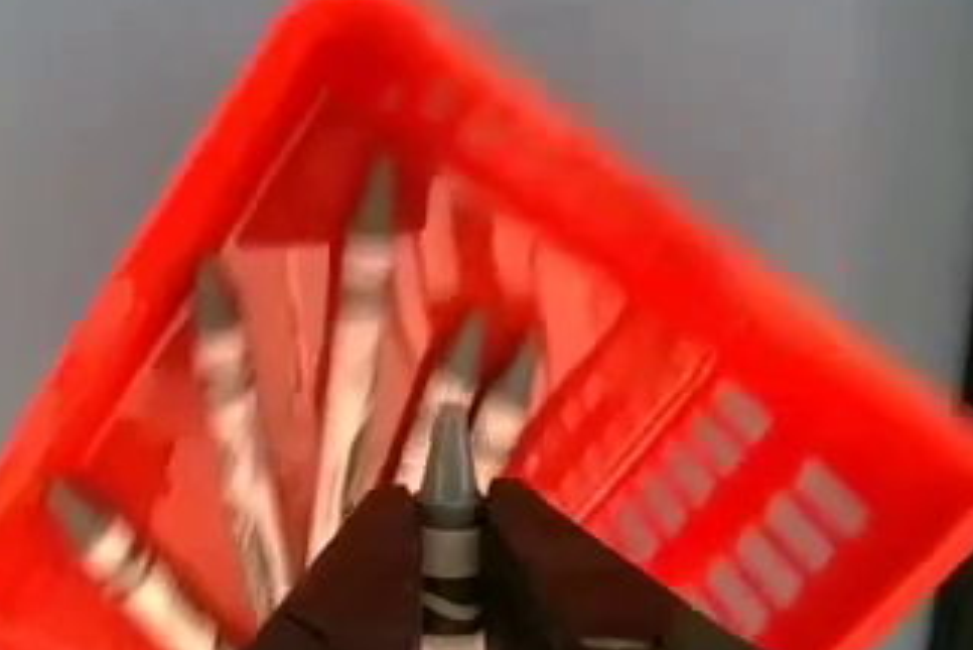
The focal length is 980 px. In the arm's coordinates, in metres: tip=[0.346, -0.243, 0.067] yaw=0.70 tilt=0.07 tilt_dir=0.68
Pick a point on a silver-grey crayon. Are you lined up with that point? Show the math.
Silver-grey crayon: at (222, 364)
Spot straight below the gripper: (391, 353)
Offset right in the image ≈ -0.028 m
Offset up in the image ≈ 0.000 m
Image right, in the arm's axes = (cos(yaw), sin(yaw)) = (cos(0.70), sin(0.70)) = (0.765, 0.644)
Image up, in the arm's axes = (-sin(yaw), cos(yaw)) = (-0.644, 0.765)
Move = offset right × image right + offset up × image up = -0.028 × (0.765, 0.644) + 0.000 × (-0.644, 0.765) = (-0.021, -0.018) m
Target = tip + move = (0.346, -0.243) + (-0.021, -0.018) = (0.325, -0.261) m
Length of the move = √((-0.021)² + (-0.018)²) = 0.028 m
Lined up (within 0.02 m)? 0.028 ≥ 0.02, so no
